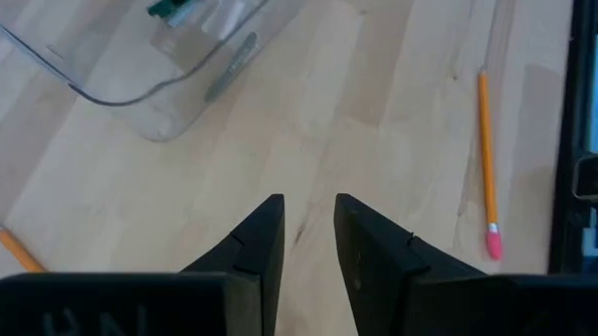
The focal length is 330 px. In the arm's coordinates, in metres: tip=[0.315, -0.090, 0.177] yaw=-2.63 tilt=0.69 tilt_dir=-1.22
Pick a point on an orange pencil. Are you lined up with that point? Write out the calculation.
Orange pencil: at (493, 239)
Going straight down, the gripper lands at: (264, 249)
Offset right in the picture ≈ 0.209 m
Offset up in the picture ≈ 0.007 m
Picture right, in the arm's axes = (cos(yaw), sin(yaw)) = (cos(-2.63), sin(-2.63)) = (-0.872, -0.490)
Picture up, in the arm's axes = (-sin(yaw), cos(yaw)) = (0.490, -0.872)
Move = offset right × picture right + offset up × picture up = 0.209 × (-0.872, -0.490) + 0.007 × (0.490, -0.872) = (-0.179, -0.109) m
Target = tip + move = (0.315, -0.090) + (-0.179, -0.109) = (0.136, -0.199) m
Length of the move = √((-0.179)² + (-0.109)²) = 0.210 m
Lined up (within 0.02 m)? 0.210 ≥ 0.02, so no
